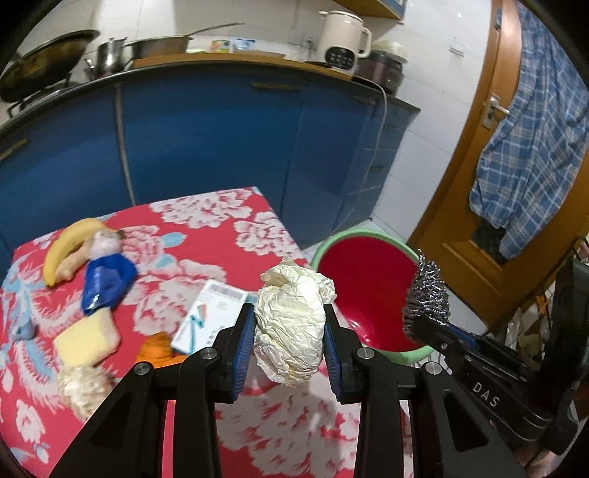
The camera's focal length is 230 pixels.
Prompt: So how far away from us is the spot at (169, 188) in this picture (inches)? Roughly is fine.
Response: Its depth is about 19in.

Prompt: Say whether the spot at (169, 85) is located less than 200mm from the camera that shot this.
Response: no

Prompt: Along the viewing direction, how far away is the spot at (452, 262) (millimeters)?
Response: Somewhere near 998mm.

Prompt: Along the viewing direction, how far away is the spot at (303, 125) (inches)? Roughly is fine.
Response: Maybe 23in.

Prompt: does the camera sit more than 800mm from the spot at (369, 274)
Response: no

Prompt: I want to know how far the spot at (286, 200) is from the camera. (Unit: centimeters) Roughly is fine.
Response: Roughly 78cm from the viewpoint.

